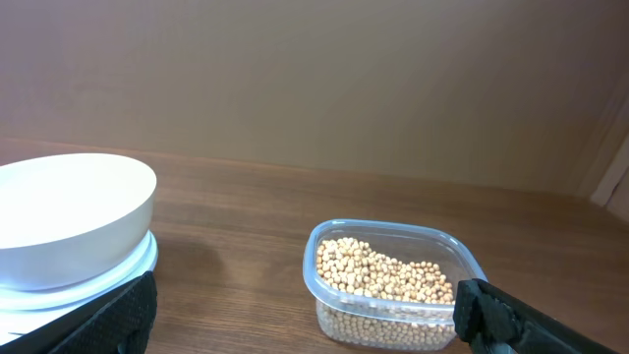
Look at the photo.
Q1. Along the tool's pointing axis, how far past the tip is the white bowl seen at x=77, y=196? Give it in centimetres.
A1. approx. 24.0cm

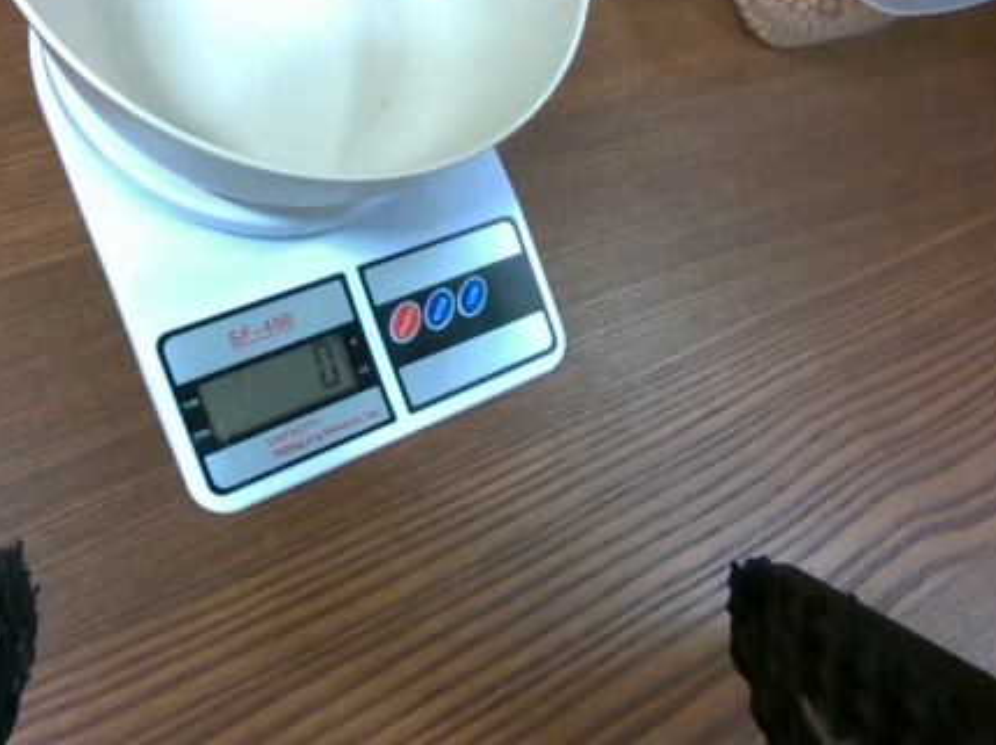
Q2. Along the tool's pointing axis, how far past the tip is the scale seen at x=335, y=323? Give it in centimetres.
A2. approx. 16.5cm

